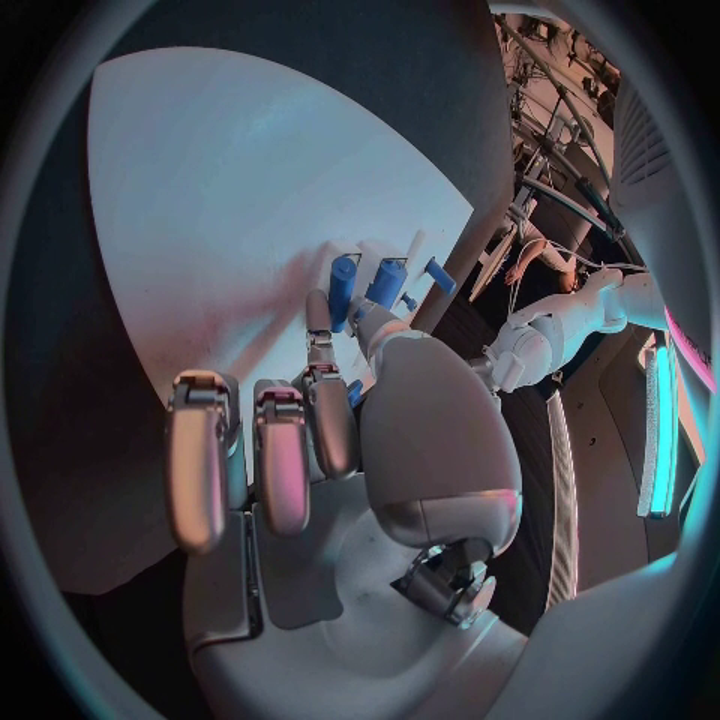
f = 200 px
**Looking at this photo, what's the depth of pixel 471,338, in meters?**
Approximately 1.925 m.

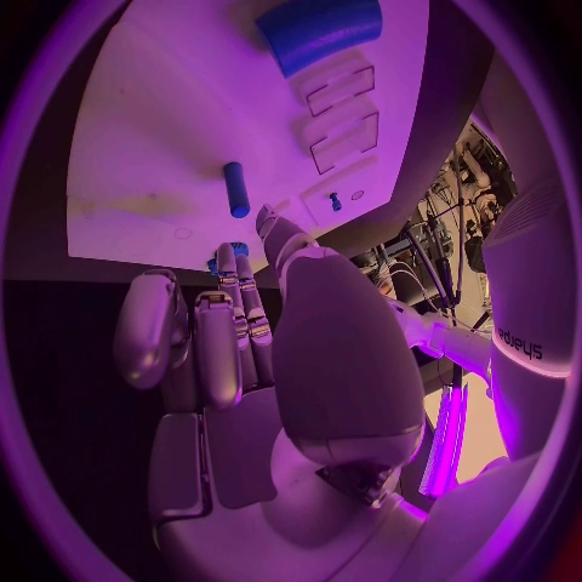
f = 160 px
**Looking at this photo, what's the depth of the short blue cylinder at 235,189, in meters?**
Approximately 0.113 m.

